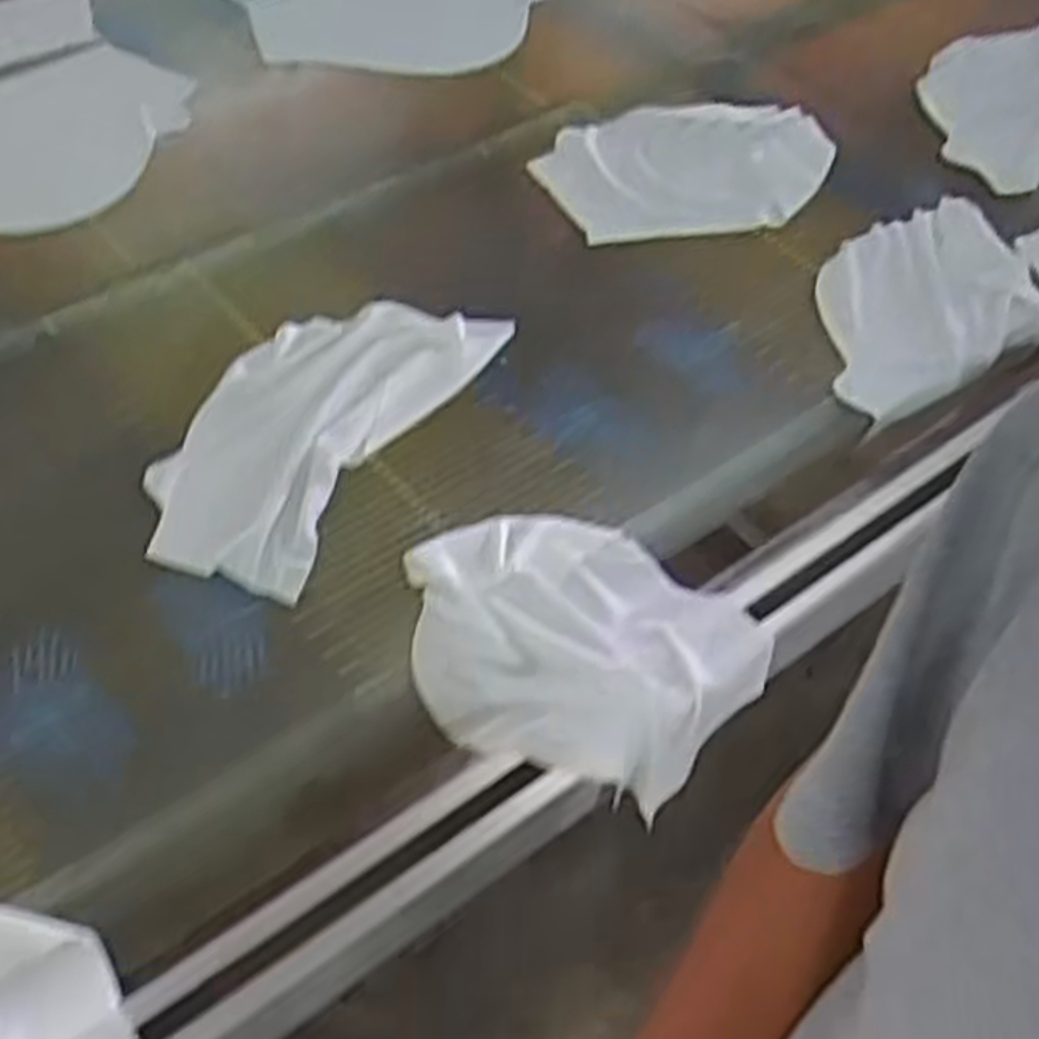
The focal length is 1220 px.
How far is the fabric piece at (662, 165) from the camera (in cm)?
129.9
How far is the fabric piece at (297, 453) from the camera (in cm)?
103.3
